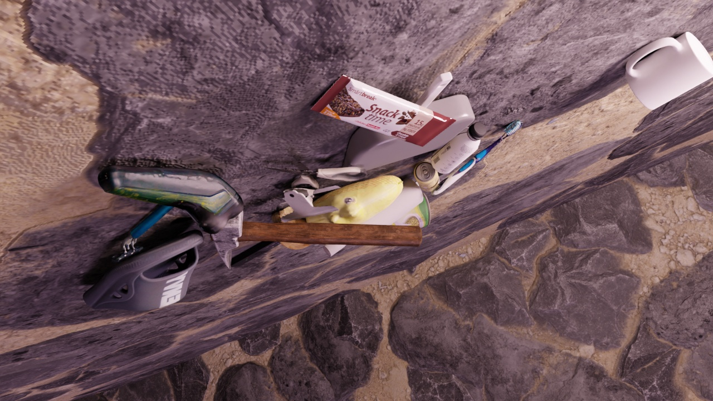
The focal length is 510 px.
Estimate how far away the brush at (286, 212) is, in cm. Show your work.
Edge pixels: (285, 207), (299, 249)
Actual size parallel to the image plane ≈ 7.7 cm
Apparent size = √((299 - 285)² + (249 - 207)²) = 44 px
Depth = focal length × actual size / apparent size = 510 × 7.7 / 44 = 89.2 cm
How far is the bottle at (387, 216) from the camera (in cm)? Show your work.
Edge pixels: (329, 256), (417, 184)
Actual size parallel to the image plane ≈ 19.4 cm
Apparent size = √((417 - 329)² + (256 - 184)²) = 114 px
Depth = focal length × actual size / apparent size = 510 × 19.4 / 114 = 86.8 cm
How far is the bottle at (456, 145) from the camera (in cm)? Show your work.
Edge pixels: (435, 169), (487, 126)
Actual size parallel to the image plane ≈ 10.3 cm
Apparent size = √((487 - 435)² + (169 - 126)²) = 67 px
Depth = focal length × actual size / apparent size = 510 × 10.3 / 67 = 78.4 cm
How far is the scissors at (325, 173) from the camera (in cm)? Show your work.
Edge pixels: (269, 169), (364, 168)
Actual size parallel to the image plane ≈ 12.3 cm
Apparent size = √((364 - 269)² + (169 - 168)²) = 95 px
Depth = focal length × actual size / apparent size = 510 × 12.3 / 95 = 66.0 cm
